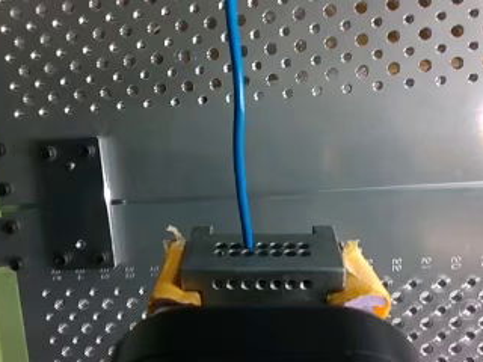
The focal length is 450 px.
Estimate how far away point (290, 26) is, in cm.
30.4
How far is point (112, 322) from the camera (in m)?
0.36
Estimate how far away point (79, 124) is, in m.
0.33
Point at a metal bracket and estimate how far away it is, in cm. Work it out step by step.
Location: (74, 205)
Opposite edges: (65, 140), (84, 267)
Size in pixels = √((84 - 65)² + (267 - 140)²) = 128 px
True size ≈ 9.7 cm
Distance = focal length · true size / size in pixels = 450 · 9.7 / 128 = 34.1 cm
